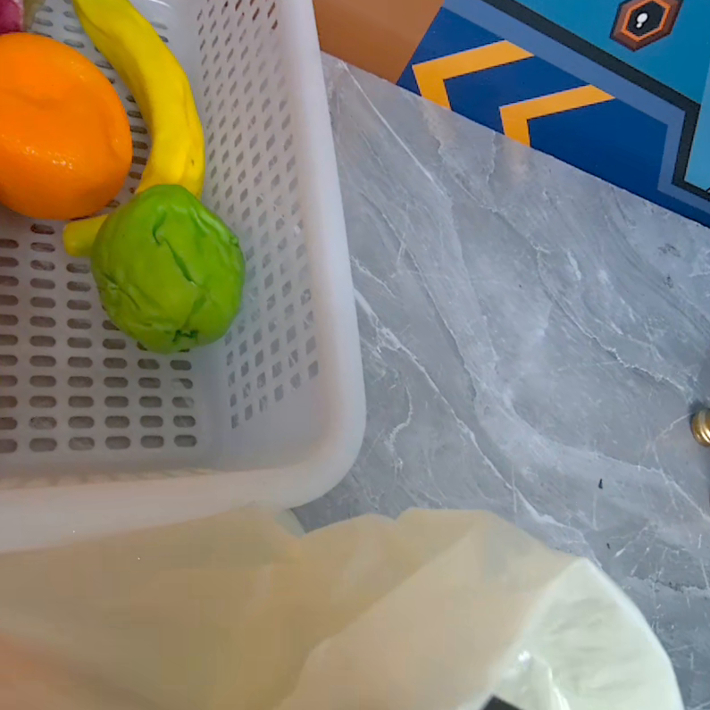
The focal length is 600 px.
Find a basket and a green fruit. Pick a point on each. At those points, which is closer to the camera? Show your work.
Basket: pixel (122, 440), depth: about 29.5 cm
Green fruit: pixel (164, 258), depth: about 25.8 cm
Compare the depths: 25.8 < 29.5
Answer: green fruit
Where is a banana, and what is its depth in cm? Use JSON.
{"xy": [116, 24], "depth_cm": 32.1}
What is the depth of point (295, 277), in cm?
26.8
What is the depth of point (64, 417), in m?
0.284
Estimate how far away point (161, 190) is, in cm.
26.3
